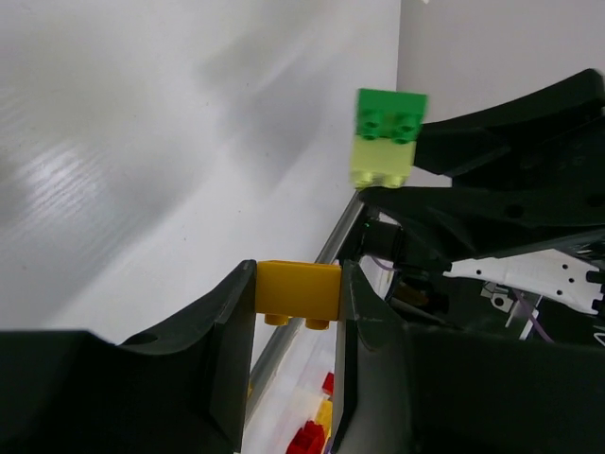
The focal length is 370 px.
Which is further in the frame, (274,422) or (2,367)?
(274,422)

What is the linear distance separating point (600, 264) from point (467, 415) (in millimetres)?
281

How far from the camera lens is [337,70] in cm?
40.6

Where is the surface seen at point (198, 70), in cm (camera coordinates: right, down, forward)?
(-6.2, -9.5, 21.9)

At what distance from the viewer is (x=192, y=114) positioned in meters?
0.223

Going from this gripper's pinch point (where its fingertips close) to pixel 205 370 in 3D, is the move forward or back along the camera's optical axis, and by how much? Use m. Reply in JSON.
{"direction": "back", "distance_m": 0.074}

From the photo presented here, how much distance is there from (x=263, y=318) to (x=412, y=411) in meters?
0.347

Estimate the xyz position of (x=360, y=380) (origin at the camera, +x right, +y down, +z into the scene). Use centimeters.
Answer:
(1.2, 3.1, 7.7)

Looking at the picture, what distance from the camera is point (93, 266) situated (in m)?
0.185

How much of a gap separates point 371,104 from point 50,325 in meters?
0.181

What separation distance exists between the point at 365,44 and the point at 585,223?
382 mm

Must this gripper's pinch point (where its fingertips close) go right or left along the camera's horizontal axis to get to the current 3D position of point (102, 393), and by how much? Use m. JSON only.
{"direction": "left", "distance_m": 0.017}

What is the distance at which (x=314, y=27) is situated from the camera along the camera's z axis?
336 millimetres

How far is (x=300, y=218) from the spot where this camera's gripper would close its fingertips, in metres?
0.258

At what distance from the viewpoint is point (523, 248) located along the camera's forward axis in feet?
0.660

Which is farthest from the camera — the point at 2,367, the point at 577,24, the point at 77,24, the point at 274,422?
the point at 577,24

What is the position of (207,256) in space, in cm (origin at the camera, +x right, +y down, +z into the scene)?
(-6.9, 1.9, 27.0)

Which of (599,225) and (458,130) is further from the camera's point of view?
(458,130)

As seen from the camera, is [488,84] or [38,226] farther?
[488,84]

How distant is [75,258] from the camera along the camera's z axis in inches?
6.90

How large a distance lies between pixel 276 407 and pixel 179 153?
0.359 meters

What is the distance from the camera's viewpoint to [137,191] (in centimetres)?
20.0

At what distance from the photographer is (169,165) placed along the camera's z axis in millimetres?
216

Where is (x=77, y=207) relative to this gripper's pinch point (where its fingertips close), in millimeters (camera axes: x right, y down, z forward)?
(-98, -27, 21)

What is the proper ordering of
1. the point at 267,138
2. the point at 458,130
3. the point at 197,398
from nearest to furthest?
the point at 197,398, the point at 458,130, the point at 267,138

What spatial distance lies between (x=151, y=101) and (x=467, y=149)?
18.3cm

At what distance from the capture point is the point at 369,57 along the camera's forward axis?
19.34 inches
